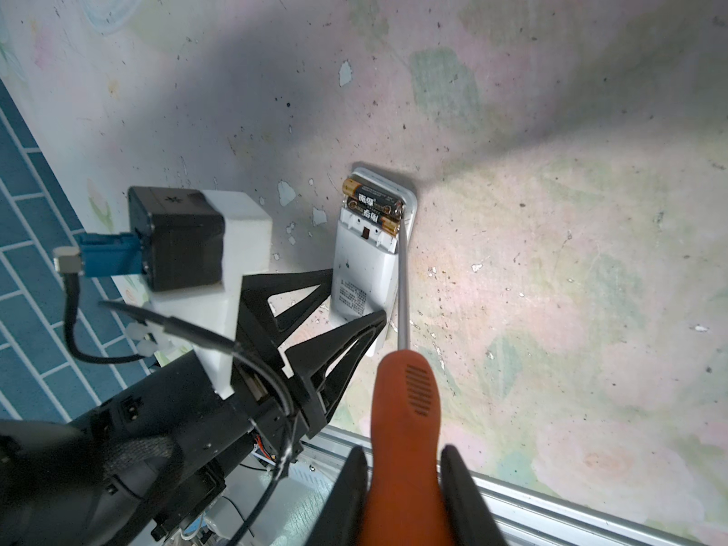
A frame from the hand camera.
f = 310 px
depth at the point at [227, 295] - 0.15 meters
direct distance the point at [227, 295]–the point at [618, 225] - 0.19 meters
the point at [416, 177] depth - 0.19 meters
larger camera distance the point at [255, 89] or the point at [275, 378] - the point at [255, 89]
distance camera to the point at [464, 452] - 0.26 meters
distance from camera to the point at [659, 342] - 0.14 meters
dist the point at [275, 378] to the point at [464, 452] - 0.19 meters
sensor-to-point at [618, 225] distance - 0.14 meters
